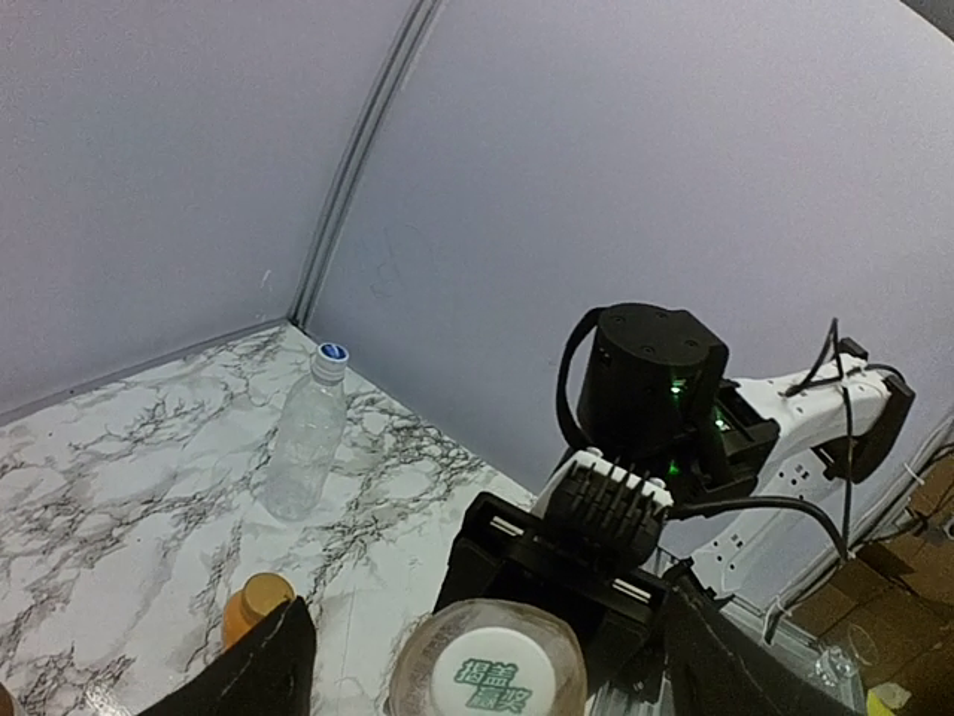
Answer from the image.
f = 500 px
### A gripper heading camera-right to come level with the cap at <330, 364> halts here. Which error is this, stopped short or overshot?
overshot

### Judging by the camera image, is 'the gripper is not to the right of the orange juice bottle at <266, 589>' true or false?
false

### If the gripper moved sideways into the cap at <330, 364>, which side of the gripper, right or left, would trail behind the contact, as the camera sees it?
right

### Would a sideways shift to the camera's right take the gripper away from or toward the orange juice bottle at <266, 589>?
away from

